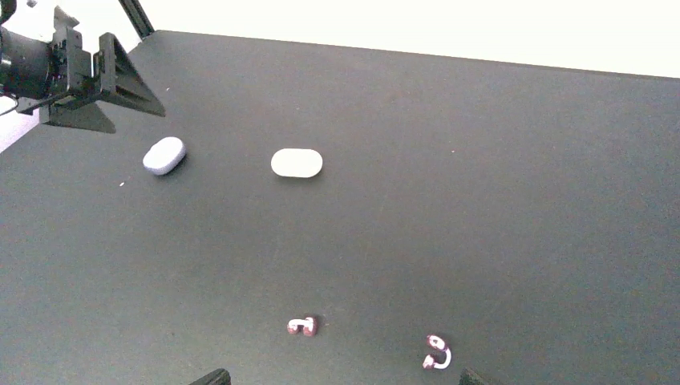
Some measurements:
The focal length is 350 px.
### is the purple bud at pixel (301, 326) closer than 10cm to the camera
Answer in JSON.
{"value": false}

### Report the depth value at the spot at (471, 38). (Unit: cm) Roughly is fine. Answer in JSON.
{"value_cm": 58}

### Please tell me the depth of the paler bud at pixel (437, 342) as seen from the camera. (Unit: cm) Roughly is fine. Answer in JSON.
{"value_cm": 31}

### From the viewpoint of this shot, is the spot at (301, 192) under 20cm away? Answer in JSON.
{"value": false}

### What's the spatial distance between the spot at (471, 38) and the purple bud at pixel (301, 326)? (Unit: cm) Roughly is fine. Answer in JSON.
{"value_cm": 52}

### Taking depth into account, what's the distance between the spot at (301, 192) and the paler bud at pixel (437, 342)? (Unit: cm) Roughly is fine. Answer in JSON.
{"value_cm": 23}

